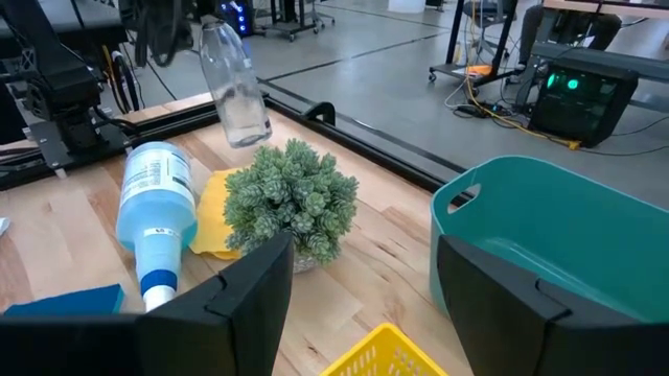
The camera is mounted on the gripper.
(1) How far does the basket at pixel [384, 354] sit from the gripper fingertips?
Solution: About 225 mm.
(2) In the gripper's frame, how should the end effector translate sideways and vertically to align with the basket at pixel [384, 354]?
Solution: 32 mm right, 182 mm down.
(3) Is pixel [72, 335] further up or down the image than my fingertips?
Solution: Down.
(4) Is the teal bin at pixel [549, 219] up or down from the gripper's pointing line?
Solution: Down.
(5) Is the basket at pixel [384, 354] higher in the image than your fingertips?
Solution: No.
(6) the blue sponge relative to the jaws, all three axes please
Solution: 259 mm left, 179 mm down, 195 mm forward.
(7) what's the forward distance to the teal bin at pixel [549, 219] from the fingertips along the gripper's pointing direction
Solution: About 262 mm.
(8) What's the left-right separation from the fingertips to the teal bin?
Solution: 240 mm right.
